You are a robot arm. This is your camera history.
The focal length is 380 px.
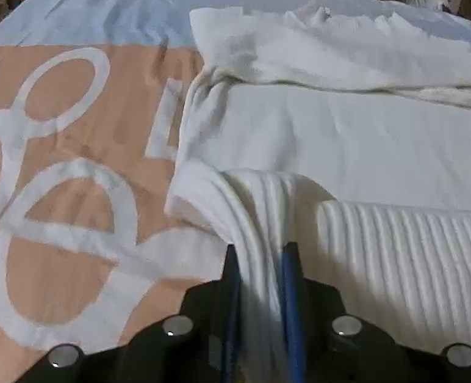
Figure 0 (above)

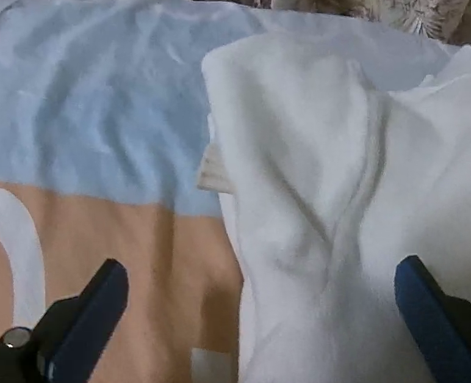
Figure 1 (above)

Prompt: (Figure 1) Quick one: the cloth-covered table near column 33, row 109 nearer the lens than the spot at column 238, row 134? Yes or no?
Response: no

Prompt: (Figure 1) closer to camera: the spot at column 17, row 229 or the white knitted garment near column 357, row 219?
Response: the white knitted garment near column 357, row 219

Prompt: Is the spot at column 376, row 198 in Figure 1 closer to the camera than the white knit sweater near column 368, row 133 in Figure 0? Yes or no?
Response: yes

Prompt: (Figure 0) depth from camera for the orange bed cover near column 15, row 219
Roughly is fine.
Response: roughly 240 mm

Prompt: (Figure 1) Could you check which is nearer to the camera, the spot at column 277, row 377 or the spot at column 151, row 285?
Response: the spot at column 277, row 377

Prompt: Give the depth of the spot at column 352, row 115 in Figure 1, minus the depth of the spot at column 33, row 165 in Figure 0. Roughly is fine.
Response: -125 mm

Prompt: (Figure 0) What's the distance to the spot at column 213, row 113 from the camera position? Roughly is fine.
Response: roughly 313 mm

